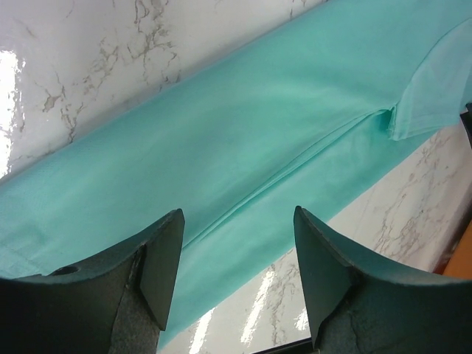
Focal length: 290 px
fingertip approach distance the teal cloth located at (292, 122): 136 mm.
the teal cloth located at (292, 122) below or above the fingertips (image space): Above.
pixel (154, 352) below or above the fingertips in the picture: Below.
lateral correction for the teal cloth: Right.
